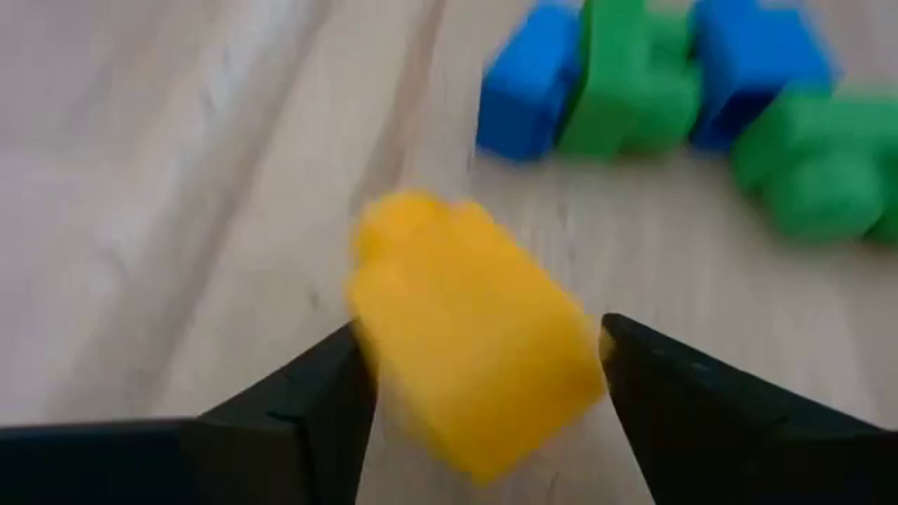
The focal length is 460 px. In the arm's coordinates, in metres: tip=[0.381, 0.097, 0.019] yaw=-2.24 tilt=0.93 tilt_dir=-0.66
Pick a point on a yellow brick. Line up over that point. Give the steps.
Yellow brick: at (470, 330)
Going straight down, the gripper lands at: (495, 333)
Offset right in the image: about -0.007 m
Offset up in the image: about -0.008 m
Image right, in the arm's axes = (cos(yaw), sin(yaw)) = (cos(-2.24), sin(-2.24)) = (-0.620, -0.784)
Image up, in the arm's axes = (-sin(yaw), cos(yaw)) = (0.784, -0.620)
Move = offset right * image right + offset up * image up = -0.007 * (-0.620, -0.784) + (-0.008) * (0.784, -0.620) = (-0.002, 0.010) m
Goal = tip + move = (0.381, 0.097) + (-0.002, 0.010) = (0.379, 0.107) m
Length of the move = sqrt((-0.002)^2 + 0.010^2) = 0.010 m
Already lined up (within 0.02 m)? 0.010 < 0.02, so yes
